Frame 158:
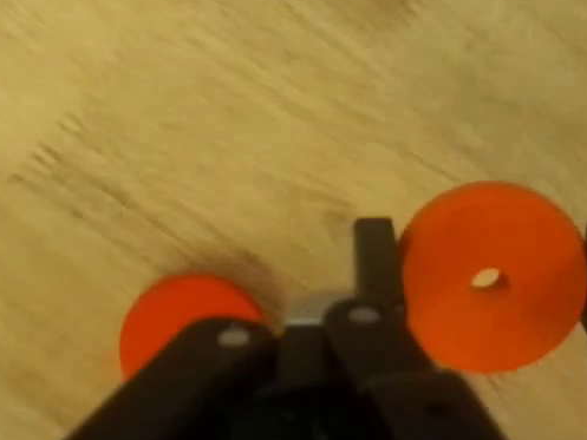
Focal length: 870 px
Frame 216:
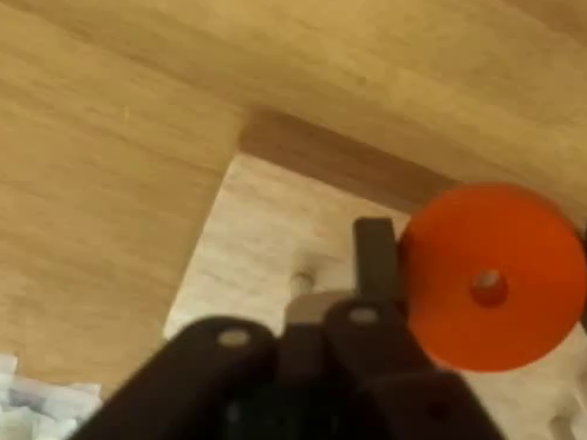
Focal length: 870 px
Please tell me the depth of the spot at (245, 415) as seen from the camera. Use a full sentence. As far as I can tell, the spot at (245, 415) is 114 millimetres from the camera.
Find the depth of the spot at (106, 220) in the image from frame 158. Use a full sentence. The spot at (106, 220) in the image from frame 158 appears at a camera distance of 217 millimetres.
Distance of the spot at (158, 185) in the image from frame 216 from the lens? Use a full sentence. From where the picture was taken, the spot at (158, 185) in the image from frame 216 is about 216 millimetres away.
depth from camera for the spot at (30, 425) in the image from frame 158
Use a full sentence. The depth of the spot at (30, 425) in the image from frame 158 is 224 millimetres.
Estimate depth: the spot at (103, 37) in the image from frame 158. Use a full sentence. The picture puts the spot at (103, 37) in the image from frame 158 at a depth of 210 millimetres.
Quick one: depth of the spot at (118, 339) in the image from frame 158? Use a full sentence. The spot at (118, 339) in the image from frame 158 appears at a camera distance of 222 millimetres.
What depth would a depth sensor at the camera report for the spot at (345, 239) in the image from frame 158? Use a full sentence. The picture puts the spot at (345, 239) in the image from frame 158 at a depth of 223 millimetres.
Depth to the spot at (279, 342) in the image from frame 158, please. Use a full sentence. The distance from the camera to the spot at (279, 342) in the image from frame 158 comes out to 126 millimetres.
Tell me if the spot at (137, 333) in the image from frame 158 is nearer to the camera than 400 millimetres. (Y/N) Y
